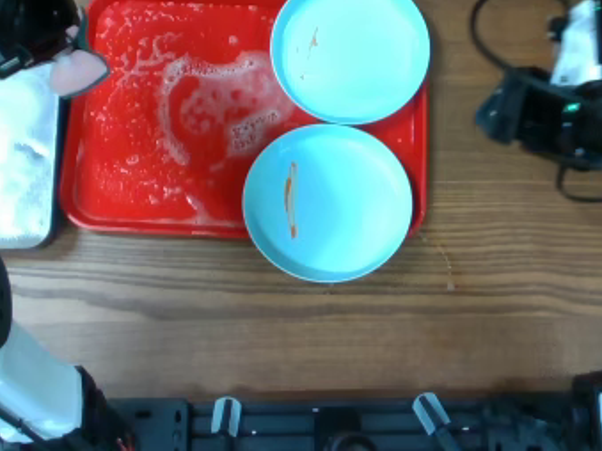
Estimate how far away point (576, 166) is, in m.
0.711
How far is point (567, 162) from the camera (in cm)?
70.8
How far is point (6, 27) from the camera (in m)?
0.668
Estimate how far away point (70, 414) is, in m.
0.659
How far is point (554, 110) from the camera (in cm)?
67.6
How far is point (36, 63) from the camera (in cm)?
73.1
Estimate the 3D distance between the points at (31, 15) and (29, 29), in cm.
1.3
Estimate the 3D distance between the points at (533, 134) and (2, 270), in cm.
43.1
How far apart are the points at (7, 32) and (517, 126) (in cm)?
43.3
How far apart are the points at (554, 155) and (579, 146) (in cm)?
3.9
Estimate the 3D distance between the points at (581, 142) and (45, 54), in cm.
46.7
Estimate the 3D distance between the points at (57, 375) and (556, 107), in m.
0.464
